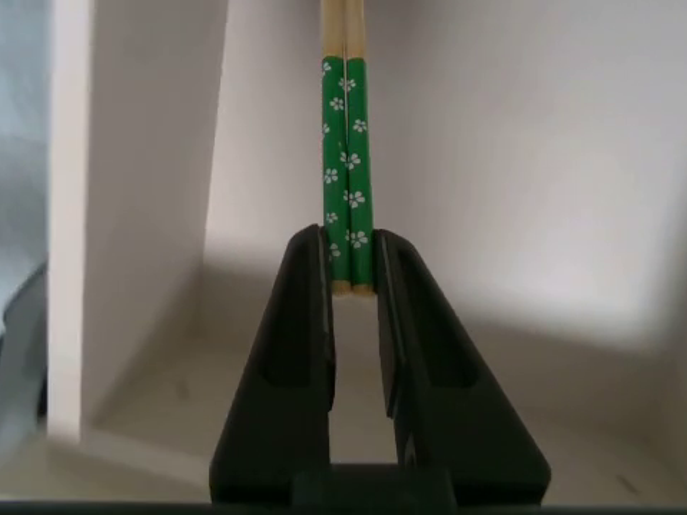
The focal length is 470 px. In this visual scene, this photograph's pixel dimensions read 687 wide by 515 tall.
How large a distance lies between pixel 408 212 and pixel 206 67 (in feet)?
0.52

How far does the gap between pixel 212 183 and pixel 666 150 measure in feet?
0.96

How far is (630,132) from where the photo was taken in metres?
0.30

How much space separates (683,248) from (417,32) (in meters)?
0.22

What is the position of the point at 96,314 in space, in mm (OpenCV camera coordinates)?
(-126, 29, 229)

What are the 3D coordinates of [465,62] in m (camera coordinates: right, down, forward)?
(0.075, -0.121, 0.293)

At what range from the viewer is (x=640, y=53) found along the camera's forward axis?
0.29 metres

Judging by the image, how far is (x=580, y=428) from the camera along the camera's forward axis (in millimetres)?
334

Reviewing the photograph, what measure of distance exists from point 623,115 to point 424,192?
0.13 m

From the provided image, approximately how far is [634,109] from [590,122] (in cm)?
2.7

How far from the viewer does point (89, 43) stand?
18.6cm

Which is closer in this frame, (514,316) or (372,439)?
(372,439)

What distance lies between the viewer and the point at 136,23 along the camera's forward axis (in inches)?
8.32

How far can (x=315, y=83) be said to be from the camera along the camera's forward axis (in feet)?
0.99

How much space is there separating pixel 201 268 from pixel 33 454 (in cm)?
15.4

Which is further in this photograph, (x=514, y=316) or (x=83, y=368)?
(x=514, y=316)

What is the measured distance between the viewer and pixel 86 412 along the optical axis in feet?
0.78

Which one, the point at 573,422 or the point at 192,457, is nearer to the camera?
the point at 192,457

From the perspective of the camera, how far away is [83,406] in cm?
23.5

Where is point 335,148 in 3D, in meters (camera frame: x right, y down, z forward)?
(-0.003, -0.037, 0.157)

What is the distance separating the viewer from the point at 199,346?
1.092 ft
